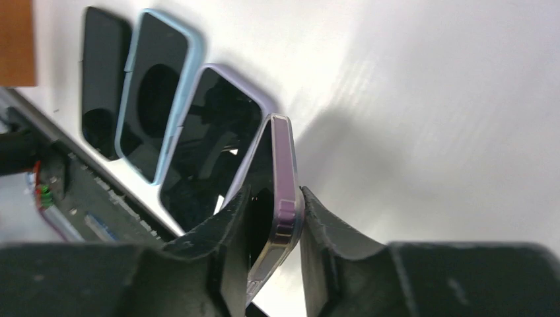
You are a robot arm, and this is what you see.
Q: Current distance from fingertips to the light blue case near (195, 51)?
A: 13.7 cm
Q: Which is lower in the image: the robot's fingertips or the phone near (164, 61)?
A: the robot's fingertips
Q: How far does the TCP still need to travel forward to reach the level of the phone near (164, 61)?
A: 13.2 cm
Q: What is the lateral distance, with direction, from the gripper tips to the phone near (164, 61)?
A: left: 9.4 cm
